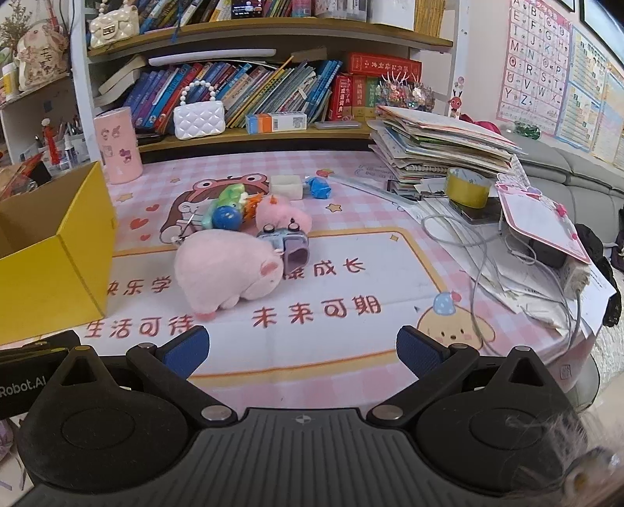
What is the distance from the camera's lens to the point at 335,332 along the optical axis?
11.00 inches

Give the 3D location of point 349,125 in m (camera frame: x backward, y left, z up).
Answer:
(-0.702, -0.128, 0.349)

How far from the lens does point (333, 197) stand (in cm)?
49.0

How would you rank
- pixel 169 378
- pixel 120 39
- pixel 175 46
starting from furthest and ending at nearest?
pixel 175 46
pixel 120 39
pixel 169 378

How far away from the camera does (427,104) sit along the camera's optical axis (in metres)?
0.67

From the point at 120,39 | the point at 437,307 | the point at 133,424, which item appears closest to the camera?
the point at 133,424

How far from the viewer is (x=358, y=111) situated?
0.76 metres

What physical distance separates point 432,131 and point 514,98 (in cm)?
91.7

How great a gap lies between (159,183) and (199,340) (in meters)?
0.53

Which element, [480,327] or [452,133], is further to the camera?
[452,133]

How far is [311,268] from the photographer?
35.1 cm

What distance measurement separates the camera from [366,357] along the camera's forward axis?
10.14 inches

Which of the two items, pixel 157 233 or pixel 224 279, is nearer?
pixel 224 279

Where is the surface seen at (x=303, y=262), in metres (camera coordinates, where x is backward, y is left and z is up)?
(-0.341, -0.003, -0.004)

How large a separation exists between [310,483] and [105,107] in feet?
2.80

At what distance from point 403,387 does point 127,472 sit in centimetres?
24.5

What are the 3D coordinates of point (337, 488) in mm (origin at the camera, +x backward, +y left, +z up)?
(-37, -6, -38)

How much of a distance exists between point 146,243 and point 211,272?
7.50 inches

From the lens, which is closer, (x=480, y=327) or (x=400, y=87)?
(x=480, y=327)

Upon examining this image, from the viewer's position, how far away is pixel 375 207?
471mm

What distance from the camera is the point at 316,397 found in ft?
0.75

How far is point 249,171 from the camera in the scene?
57.2cm

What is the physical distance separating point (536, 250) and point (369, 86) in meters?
0.63
